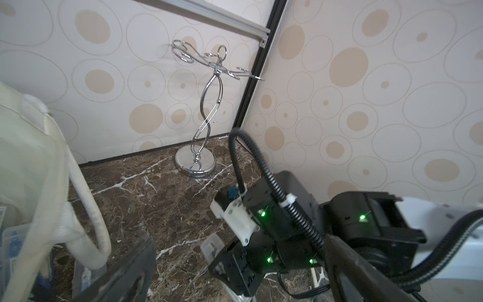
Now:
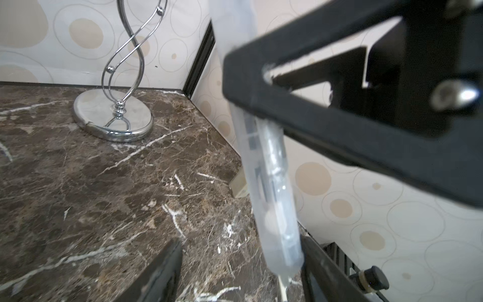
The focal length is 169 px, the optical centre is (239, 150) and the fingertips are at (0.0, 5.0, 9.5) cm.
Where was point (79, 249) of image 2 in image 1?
[190, 237]
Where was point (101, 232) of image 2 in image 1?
[197, 229]
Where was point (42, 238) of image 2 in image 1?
[174, 230]
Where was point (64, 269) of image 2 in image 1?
[185, 246]
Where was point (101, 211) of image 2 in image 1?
[196, 218]
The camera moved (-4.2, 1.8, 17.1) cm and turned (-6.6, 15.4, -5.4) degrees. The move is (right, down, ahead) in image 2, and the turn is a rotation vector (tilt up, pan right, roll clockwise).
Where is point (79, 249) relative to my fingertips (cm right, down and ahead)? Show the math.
In image 1: (190, 237)
Lens distortion: small
With the camera's turn undone = (190, 237) rotated by (6.6, -15.4, 5.4) degrees = (131, 215)
Parallax in x = 131 - 79 = 52 px
Pixels from centre = 131 - 239 = -108 px
Depth = (focal length * move right - pixels from centre * move ahead) / parallax = (169 * (-4.2) - (-108) * 17.1) / 52 = (-709.8 - (-1846.8)) / 52 = 1137 / 52 = 21.9 cm
Right of the camera ≈ -20.7 cm
Down from the camera ≈ 12.0 cm
From the fingertips = (right, down, depth) - fingertips = (-20.7, 12.0, 21.9) - (0.0, 5.0, 9.5) = (-20.7, 7.0, 12.4) cm
Between the fingers? no
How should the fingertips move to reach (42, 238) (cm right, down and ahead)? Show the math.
In image 1: (174, 230)
Lens distortion: small
With the camera's turn undone = (174, 230) rotated by (6.6, -15.4, 5.4) degrees = (112, 209)
Parallax in x = 112 - 42 = 70 px
Pixels from centre = 112 - 239 = -127 px
Depth = (focal length * move right - pixels from centre * move ahead) / parallax = (169 * (-4.2) - (-127) * 17.1) / 70 = (-709.8 - (-2171.7)) / 70 = 1461.9 / 70 = 20.9 cm
Right of the camera ≈ -24.4 cm
Down from the camera ≈ 10.2 cm
From the fingertips = (right, down, depth) - fingertips = (-24.4, 10.2, 20.9) - (0.0, 5.0, 9.5) = (-24.4, 5.2, 11.4) cm
Between the fingers? no
